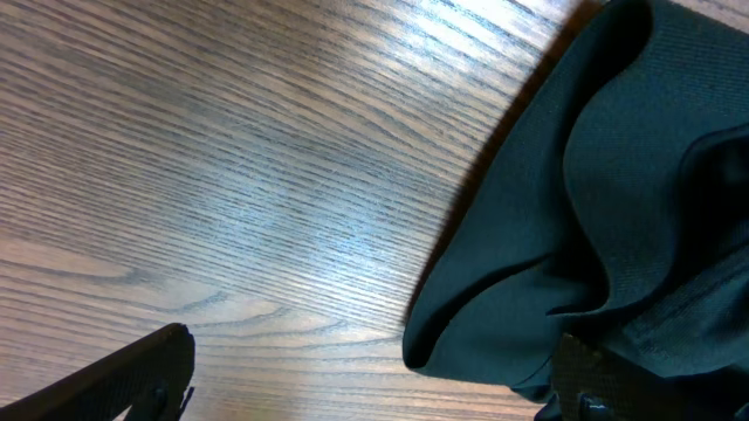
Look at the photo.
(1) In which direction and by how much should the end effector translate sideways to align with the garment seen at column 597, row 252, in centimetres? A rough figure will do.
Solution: 10 right
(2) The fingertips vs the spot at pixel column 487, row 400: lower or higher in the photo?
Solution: higher
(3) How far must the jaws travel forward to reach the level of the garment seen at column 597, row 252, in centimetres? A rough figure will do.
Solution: 7
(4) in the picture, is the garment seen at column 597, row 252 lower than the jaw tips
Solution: no
